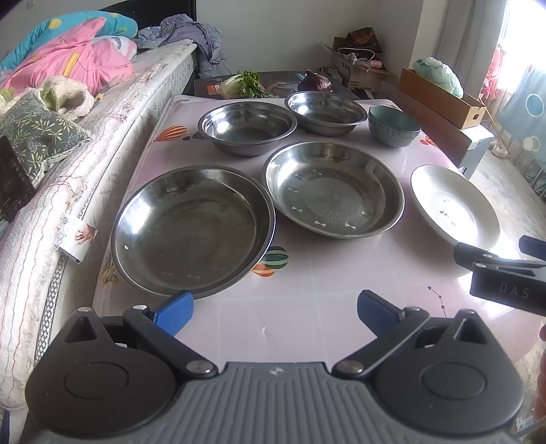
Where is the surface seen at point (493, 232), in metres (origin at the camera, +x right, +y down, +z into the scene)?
(0.359, 0.000, 0.302)

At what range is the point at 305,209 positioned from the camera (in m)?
0.341

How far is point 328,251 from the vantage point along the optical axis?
30.1 cm

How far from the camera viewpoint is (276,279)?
0.276 metres

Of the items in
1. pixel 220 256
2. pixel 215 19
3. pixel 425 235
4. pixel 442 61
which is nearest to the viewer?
pixel 220 256

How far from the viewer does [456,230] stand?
0.322 m

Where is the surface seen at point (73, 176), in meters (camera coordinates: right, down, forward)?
(-0.309, -0.087, 0.292)

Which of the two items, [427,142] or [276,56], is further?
[276,56]

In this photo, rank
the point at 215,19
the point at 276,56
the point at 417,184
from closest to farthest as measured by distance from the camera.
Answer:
the point at 417,184
the point at 215,19
the point at 276,56

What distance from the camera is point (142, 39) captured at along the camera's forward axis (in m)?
0.972

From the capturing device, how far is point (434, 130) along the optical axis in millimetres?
902

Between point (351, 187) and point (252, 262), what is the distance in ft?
0.694

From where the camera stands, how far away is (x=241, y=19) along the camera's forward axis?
1348 mm

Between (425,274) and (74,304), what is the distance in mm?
502

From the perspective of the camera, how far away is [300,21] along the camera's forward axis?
55.19 inches

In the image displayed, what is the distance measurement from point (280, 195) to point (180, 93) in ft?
3.504

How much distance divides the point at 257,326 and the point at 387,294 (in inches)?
5.92

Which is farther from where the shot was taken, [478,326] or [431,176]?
[431,176]

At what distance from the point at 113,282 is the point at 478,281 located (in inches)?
14.08

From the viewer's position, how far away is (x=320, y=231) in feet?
0.921

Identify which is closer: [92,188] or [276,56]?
[92,188]

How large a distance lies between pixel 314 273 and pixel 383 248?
101mm

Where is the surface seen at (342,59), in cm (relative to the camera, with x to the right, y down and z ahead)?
(48.7, -124.6, 148.1)
